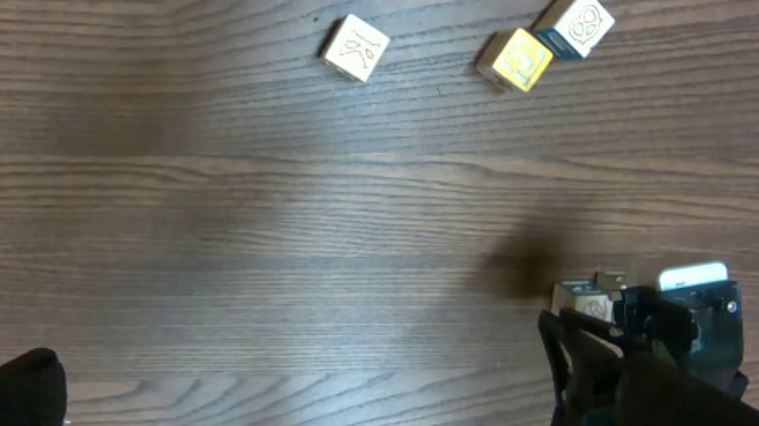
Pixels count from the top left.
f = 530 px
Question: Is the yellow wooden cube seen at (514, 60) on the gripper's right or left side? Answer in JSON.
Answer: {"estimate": "right"}

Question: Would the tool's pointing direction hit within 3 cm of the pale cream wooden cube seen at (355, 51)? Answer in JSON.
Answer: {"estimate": true}

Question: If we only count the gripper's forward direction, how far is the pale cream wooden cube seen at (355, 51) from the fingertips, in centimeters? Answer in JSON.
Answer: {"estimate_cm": 24.9}

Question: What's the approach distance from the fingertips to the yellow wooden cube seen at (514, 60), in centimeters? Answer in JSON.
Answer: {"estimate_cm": 25.9}

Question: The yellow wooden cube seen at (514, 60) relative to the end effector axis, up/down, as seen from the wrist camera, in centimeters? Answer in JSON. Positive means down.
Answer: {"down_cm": -0.2}

